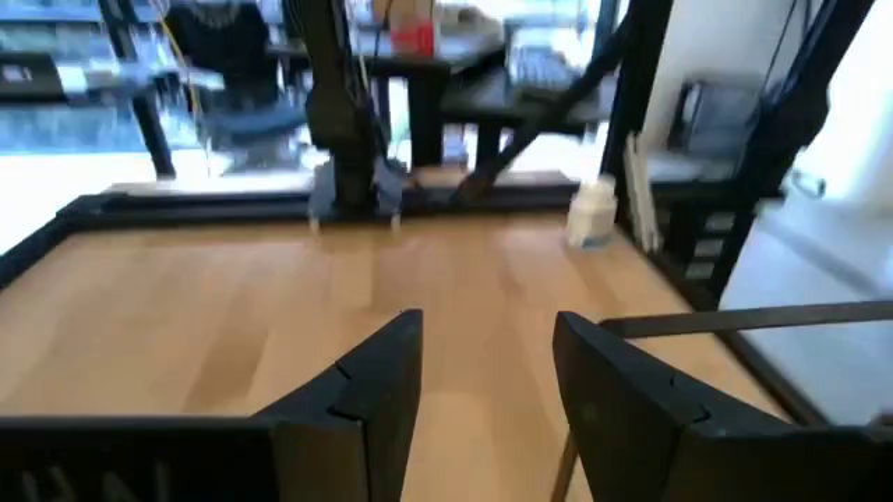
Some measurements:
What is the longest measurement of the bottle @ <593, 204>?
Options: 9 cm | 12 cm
9 cm
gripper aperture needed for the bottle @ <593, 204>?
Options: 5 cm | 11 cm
5 cm
